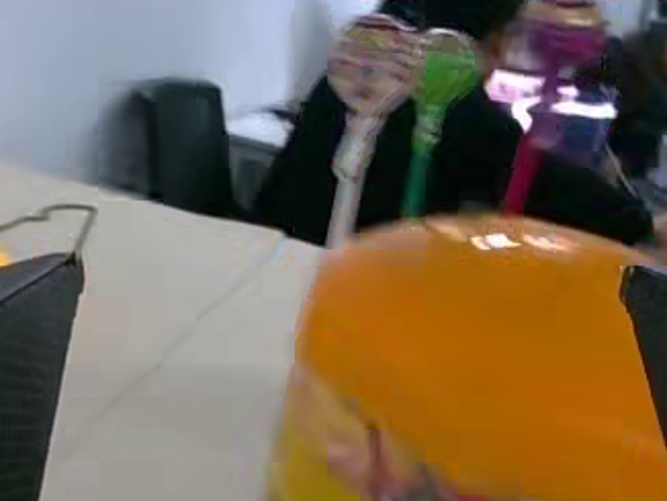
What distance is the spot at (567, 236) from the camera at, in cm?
23.7 cm
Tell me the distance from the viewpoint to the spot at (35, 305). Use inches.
3.3 in
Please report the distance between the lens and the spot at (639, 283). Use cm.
10.4 cm
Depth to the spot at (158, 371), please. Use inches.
21.3 in
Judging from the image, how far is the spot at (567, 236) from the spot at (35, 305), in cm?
18.3 cm
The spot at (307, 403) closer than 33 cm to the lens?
yes
